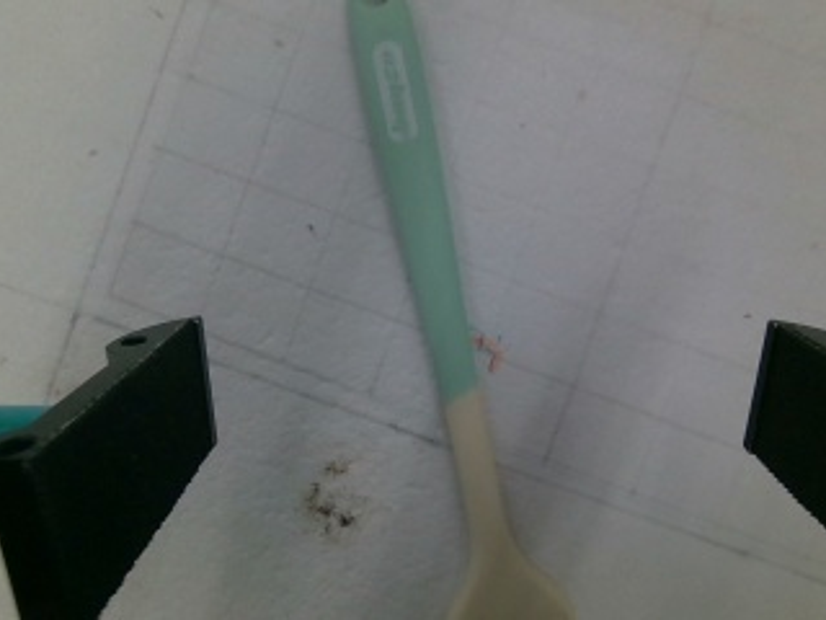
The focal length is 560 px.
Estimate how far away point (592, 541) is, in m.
0.14
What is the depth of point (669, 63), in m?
0.14
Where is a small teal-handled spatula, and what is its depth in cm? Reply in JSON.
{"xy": [509, 592], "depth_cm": 14.1}
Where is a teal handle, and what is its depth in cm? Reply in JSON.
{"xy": [416, 231], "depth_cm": 13.7}
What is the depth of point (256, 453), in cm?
14.4
